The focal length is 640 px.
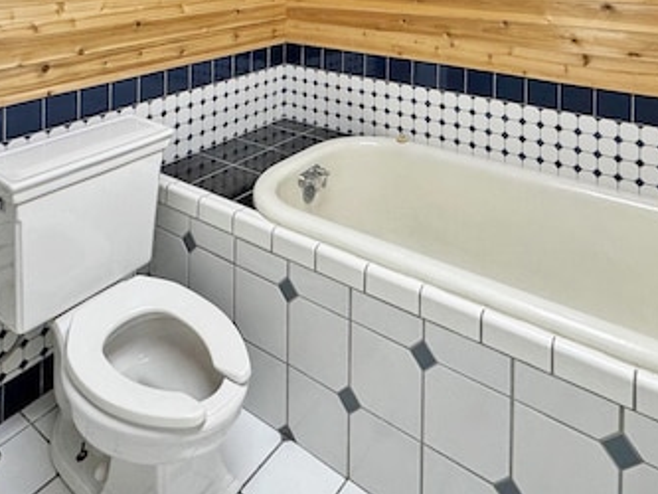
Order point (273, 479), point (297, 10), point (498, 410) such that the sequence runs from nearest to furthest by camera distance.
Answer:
point (498, 410), point (273, 479), point (297, 10)

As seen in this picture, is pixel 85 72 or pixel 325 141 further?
pixel 325 141

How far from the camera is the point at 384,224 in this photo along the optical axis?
262cm

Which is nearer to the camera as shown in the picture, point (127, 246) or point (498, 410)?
point (498, 410)

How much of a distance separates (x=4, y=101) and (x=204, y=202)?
2.15 feet

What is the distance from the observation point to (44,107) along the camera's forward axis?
6.39 ft

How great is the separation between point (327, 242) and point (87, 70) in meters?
1.00

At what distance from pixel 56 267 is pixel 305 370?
0.76 m

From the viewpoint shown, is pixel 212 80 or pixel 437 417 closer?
pixel 437 417

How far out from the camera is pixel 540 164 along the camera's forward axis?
237cm

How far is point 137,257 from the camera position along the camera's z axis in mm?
2013

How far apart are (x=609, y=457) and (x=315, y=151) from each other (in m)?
1.52

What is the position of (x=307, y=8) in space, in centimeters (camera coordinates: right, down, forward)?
(-10, -109, 282)

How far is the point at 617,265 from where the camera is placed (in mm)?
2175

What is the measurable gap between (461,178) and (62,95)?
145cm

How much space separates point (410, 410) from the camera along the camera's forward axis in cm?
172

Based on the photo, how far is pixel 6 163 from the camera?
1720 millimetres

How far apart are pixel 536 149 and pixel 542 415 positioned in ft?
3.87

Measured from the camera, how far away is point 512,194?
235cm

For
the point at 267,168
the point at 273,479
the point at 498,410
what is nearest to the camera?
the point at 498,410

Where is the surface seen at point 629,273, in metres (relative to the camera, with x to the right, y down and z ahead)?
(0.99, 0.08, 2.15)

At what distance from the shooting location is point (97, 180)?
1821 millimetres

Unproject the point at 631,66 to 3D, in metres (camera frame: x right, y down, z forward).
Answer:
(1.00, -0.60, 2.09)
